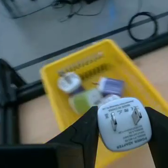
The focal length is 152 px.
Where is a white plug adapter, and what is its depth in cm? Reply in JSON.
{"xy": [122, 122], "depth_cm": 8.5}
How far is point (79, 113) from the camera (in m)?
0.194
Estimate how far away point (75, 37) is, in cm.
162.4
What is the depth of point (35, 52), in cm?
156.3
